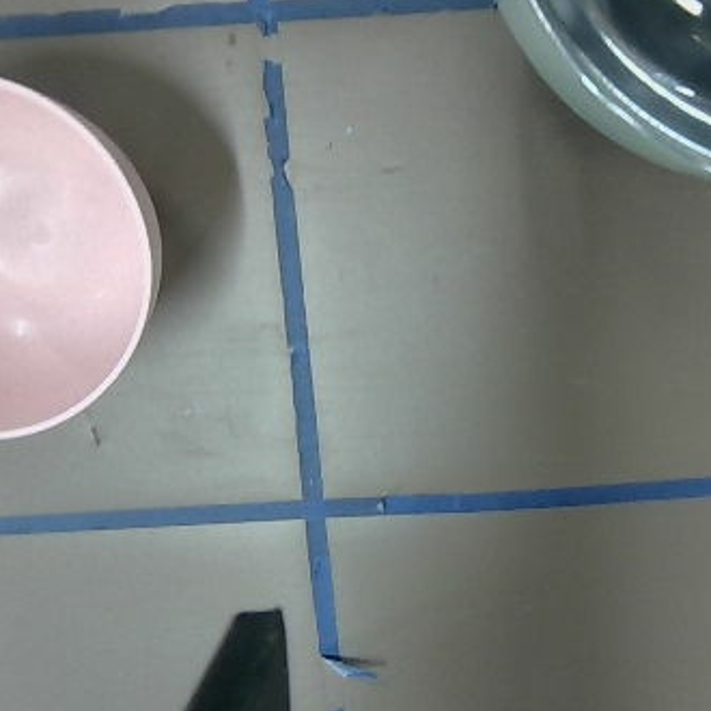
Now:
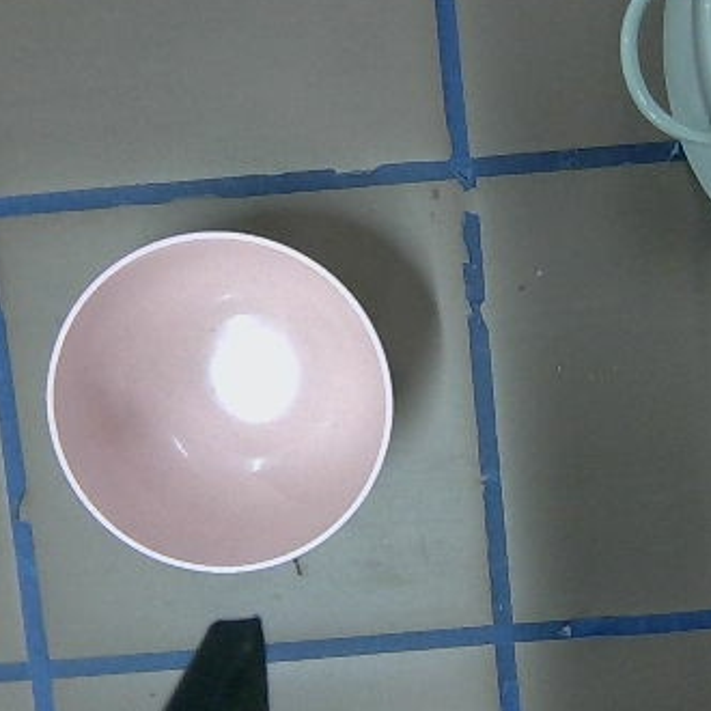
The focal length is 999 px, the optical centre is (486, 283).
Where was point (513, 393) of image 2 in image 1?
[322, 260]
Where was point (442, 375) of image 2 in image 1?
[245, 239]
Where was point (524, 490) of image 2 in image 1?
[335, 363]
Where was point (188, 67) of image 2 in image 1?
out of view
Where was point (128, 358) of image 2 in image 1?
out of view
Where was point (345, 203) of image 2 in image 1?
[133, 46]
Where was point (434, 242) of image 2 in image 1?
[232, 92]
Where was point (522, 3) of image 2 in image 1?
out of view
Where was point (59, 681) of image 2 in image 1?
out of view
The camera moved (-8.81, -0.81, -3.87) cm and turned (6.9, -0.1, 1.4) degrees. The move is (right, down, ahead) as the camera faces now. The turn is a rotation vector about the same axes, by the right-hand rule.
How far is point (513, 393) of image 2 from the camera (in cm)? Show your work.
Match in image 1: (322, 260)
Lens distortion: small
Without the rotation = (322, 260) rotated by (-6.9, 0.1, -1.4) degrees = (324, 385)
Parallax in x = 324 - 513 = -189 px
Pixels from centre = 324 - 486 = -162 px
Depth = (focal length * move right - pixels from centre * move ahead) / parallax = (999 * (-8.81) - (-162) * (-3.87)) / (-189) = (-8801.19 - 626.94) / (-189) = -9428.13 / (-189) = 49.9 cm
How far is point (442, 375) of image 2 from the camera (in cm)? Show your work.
Match in image 1: (245, 239)
Lens distortion: small
Without the rotation = (245, 239) rotated by (-6.9, 0.1, -1.4) degrees = (247, 365)
Parallax in x = 247 - 442 = -195 px
Pixels from centre = 247 - 486 = -239 px
Depth = (focal length * move right - pixels from centre * move ahead) / parallax = (999 * (-8.81) - (-239) * (-3.87)) / (-195) = (-8801.19 - 924.93) / (-195) = -9726.12 / (-195) = 49.9 cm
